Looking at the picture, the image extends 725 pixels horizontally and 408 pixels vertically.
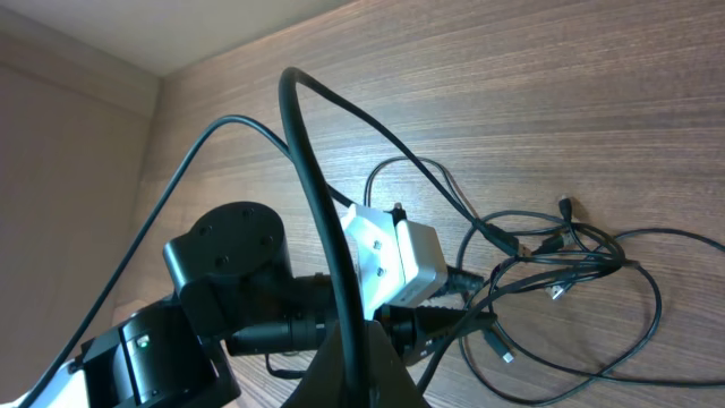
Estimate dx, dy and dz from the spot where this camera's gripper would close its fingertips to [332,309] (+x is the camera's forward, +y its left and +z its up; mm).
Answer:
(168, 19, -42)

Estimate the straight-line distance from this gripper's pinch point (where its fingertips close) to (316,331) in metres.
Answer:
0.177

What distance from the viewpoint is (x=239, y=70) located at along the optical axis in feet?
2.379

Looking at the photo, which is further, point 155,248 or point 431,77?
point 155,248

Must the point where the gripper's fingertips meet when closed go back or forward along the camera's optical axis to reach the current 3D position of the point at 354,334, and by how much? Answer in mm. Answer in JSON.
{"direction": "back", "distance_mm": 25}

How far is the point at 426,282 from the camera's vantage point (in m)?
0.217

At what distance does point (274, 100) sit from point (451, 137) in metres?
0.349

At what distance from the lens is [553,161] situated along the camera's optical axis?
1.145 ft

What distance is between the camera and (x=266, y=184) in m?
0.611

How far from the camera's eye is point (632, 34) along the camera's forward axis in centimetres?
32.6

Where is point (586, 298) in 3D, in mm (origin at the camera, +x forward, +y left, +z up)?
(314, -196, -82)

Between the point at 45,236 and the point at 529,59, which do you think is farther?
the point at 45,236

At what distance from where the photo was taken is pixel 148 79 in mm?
928

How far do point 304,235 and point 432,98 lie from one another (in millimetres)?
259

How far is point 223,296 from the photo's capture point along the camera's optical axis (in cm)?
21.8

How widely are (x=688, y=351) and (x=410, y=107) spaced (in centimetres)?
34.8

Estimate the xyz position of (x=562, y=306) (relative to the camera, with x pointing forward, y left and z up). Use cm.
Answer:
(32.4, -18.1, -9.2)

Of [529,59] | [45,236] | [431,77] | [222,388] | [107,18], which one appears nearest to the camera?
[222,388]

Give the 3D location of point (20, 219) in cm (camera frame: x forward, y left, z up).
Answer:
(73.9, 68.7, -3.3)

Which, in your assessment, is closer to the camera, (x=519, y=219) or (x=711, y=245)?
(x=711, y=245)

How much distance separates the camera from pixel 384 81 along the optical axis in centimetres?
49.3

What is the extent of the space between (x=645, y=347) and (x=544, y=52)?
0.925 ft

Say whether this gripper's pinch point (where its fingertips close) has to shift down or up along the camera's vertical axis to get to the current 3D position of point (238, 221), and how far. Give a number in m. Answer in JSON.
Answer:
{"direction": "up", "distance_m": 0.023}

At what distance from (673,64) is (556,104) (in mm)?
90

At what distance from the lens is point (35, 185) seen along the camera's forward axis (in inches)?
29.77

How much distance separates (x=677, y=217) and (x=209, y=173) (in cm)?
71.0

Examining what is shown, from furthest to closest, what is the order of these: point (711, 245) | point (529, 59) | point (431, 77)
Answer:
point (431, 77), point (529, 59), point (711, 245)
